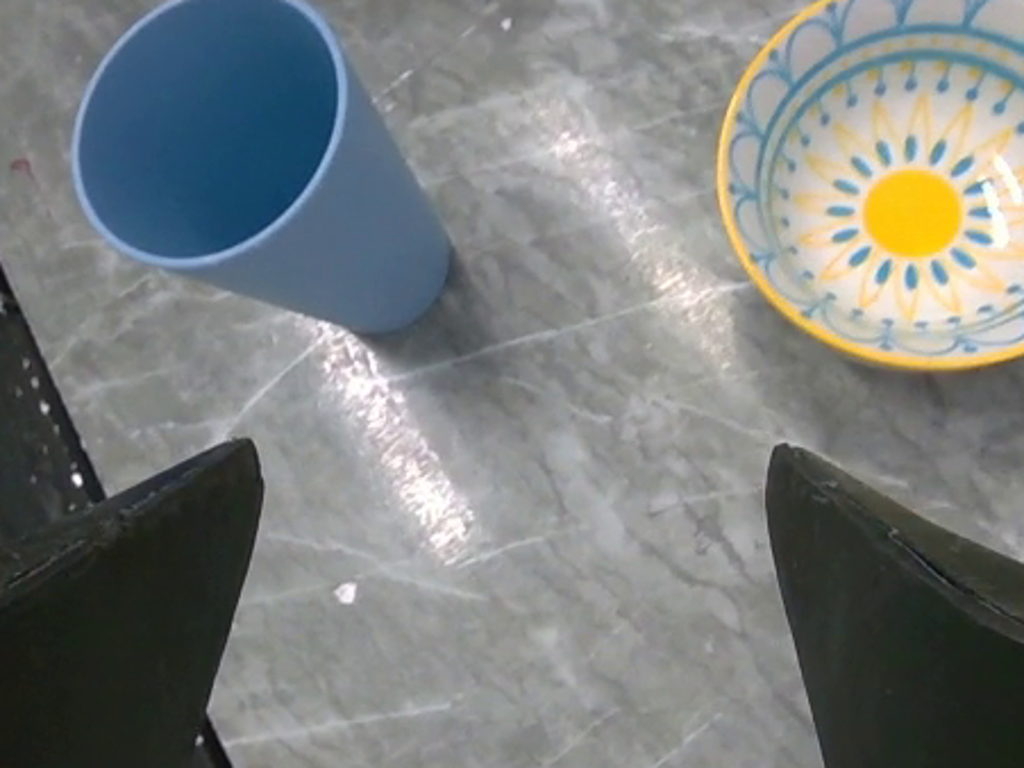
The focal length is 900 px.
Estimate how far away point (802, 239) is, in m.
0.297
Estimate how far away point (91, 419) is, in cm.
38.7
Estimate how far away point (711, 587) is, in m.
0.313
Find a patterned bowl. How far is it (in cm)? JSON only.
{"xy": [943, 157], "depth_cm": 29.6}
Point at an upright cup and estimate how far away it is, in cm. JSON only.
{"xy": [253, 157], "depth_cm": 32.1}
